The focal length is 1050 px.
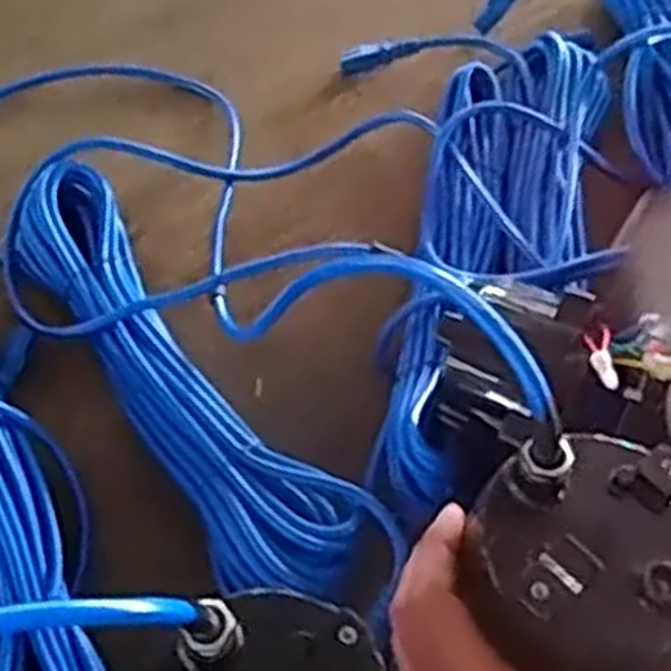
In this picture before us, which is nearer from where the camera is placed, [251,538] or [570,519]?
[570,519]

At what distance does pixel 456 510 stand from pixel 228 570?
19.9 cm

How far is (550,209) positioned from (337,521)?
27.3 cm

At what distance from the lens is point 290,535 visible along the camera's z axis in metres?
0.59

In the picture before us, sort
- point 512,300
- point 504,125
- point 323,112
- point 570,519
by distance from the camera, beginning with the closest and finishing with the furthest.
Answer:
point 570,519, point 512,300, point 504,125, point 323,112

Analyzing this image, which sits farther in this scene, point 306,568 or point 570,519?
point 306,568

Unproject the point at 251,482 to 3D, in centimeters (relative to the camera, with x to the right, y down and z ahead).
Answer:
(-4.9, 8.5, 60.7)

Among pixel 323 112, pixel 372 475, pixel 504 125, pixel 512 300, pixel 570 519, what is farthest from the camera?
pixel 323 112

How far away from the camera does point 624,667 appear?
1.278 ft

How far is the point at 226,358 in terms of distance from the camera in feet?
2.26

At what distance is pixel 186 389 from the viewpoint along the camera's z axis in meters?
0.64

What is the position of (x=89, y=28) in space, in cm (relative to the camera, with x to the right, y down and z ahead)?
(-20.7, -25.9, 86.4)

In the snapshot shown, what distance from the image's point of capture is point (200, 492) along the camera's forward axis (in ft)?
2.00

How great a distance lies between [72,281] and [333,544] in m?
0.24

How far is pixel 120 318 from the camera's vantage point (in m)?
0.66

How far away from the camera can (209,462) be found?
0.61 m

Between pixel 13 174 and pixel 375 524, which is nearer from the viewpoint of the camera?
pixel 375 524

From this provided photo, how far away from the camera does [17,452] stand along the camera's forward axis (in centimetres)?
61.7

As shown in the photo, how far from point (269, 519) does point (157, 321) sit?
146 mm

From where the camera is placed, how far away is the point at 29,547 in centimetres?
58.8

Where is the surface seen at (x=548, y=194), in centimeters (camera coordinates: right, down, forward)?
(14.7, -9.8, 74.1)

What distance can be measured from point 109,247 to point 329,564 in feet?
0.86

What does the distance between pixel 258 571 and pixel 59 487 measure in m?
0.13
